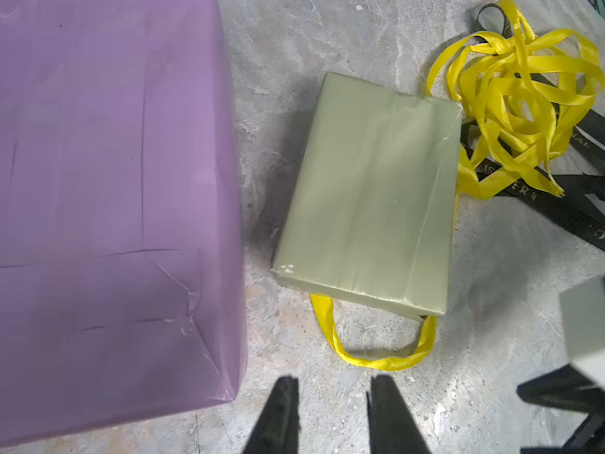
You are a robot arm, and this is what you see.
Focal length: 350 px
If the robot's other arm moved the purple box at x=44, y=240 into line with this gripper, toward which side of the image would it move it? Right.
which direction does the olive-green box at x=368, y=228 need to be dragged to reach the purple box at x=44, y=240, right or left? Left.
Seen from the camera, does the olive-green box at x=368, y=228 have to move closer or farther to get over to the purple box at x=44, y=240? Closer.
